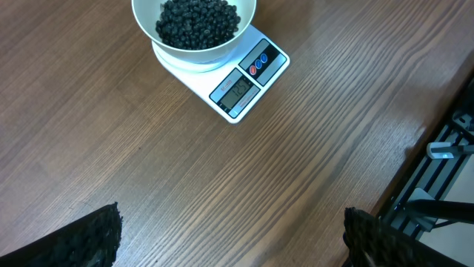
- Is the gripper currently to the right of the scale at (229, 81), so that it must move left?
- Yes.
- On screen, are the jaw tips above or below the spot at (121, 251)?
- Above.
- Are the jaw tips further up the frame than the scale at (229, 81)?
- No.
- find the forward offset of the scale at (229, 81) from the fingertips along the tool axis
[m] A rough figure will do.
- 0.31 metres.
